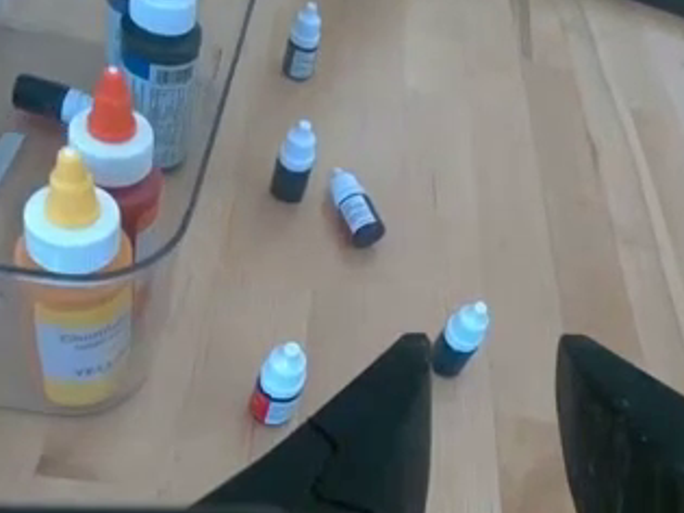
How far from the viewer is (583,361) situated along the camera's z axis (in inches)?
3.65

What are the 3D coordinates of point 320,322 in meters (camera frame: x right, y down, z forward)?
(-0.009, 0.031, 0.337)

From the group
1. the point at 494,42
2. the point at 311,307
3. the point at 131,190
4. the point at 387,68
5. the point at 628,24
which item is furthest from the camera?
the point at 628,24

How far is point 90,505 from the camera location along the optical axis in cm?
26.3

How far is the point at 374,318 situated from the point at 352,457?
0.280 metres

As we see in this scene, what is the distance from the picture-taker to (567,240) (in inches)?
16.49

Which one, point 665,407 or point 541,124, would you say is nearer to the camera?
point 665,407

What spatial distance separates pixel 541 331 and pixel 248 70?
23.7 centimetres

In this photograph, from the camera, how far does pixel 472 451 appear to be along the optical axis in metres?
0.312

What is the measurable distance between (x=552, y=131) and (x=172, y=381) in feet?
1.048

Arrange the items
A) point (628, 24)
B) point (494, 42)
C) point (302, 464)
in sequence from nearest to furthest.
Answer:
point (302, 464) < point (494, 42) < point (628, 24)

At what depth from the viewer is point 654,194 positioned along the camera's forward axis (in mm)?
472

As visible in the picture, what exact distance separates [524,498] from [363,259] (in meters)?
0.142

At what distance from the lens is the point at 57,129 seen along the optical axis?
0.374m

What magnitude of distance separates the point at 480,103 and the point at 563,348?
1.337 ft

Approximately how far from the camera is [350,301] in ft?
1.149

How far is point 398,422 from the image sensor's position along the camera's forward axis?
0.075 m

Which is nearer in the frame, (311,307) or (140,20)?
(140,20)

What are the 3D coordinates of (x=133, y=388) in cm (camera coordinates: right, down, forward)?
(-8.2, 5.2, 29.1)

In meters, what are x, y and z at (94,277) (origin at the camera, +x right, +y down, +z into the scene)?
(-0.072, 0.006, 0.218)

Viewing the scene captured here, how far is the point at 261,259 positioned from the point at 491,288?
0.407 feet

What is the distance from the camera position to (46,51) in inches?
16.13

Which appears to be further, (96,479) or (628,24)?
(628,24)
